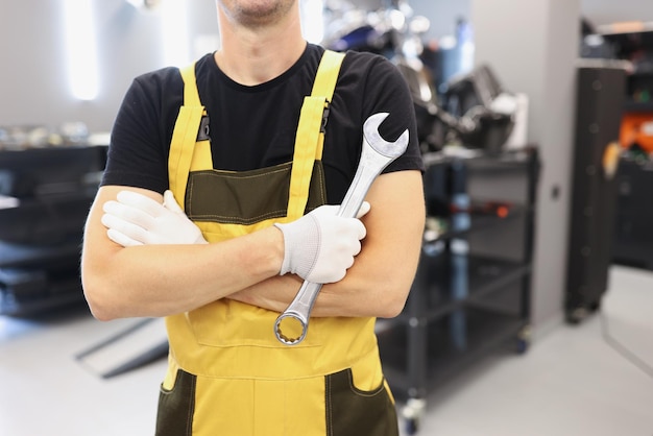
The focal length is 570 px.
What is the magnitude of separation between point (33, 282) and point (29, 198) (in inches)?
26.7

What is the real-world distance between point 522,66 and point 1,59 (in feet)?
9.08

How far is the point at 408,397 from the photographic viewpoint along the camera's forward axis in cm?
262

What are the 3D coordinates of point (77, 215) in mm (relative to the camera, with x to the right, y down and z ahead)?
(-1529, -16, 3521)

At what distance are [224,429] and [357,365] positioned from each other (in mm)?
273

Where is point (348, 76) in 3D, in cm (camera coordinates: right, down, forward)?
(4, -27, 110)

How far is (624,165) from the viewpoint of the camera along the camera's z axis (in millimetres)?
5000

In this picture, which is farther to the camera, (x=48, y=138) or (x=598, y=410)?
(x=598, y=410)

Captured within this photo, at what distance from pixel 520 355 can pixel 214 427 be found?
8.91 feet

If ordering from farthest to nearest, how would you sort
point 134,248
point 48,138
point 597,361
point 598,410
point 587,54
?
point 587,54, point 597,361, point 598,410, point 48,138, point 134,248

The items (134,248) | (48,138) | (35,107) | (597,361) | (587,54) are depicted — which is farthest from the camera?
(587,54)

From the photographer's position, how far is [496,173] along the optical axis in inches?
133

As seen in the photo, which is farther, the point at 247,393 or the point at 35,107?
the point at 35,107

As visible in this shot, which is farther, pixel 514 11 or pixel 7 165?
pixel 514 11

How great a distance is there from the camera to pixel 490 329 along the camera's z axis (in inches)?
127

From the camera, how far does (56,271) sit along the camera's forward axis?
3.76 m

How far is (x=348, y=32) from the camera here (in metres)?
3.18

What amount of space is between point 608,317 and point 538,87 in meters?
1.75

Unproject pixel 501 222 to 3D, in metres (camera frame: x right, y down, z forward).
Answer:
(1.04, 0.03, 3.40)

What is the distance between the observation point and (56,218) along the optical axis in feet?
11.7

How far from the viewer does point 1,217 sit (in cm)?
329

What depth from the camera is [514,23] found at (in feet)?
10.9

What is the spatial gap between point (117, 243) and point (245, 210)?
0.23 m
